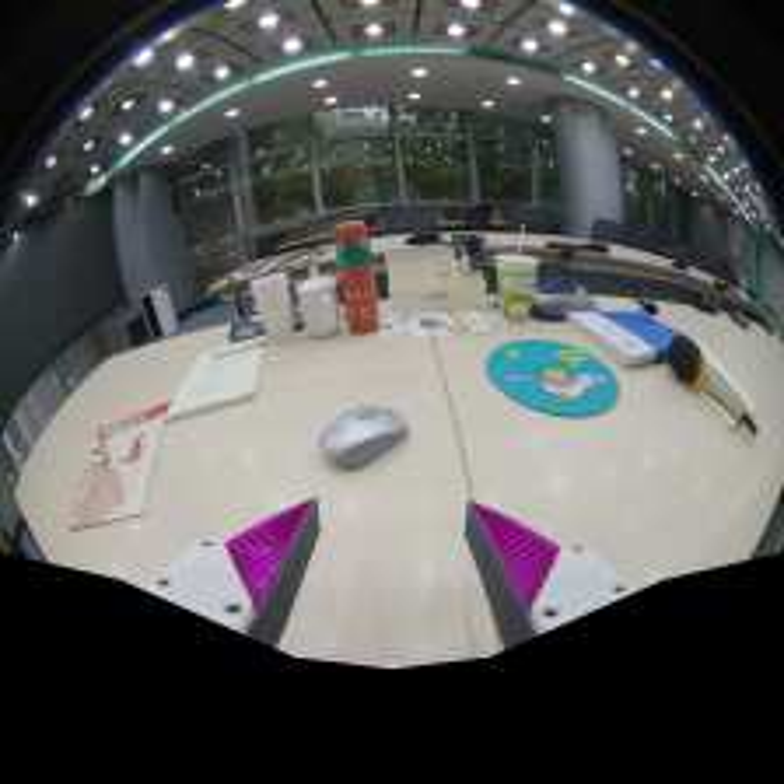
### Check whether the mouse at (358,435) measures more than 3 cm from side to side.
yes

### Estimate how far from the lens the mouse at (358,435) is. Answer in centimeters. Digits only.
31.0

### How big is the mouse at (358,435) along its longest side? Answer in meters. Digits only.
0.089

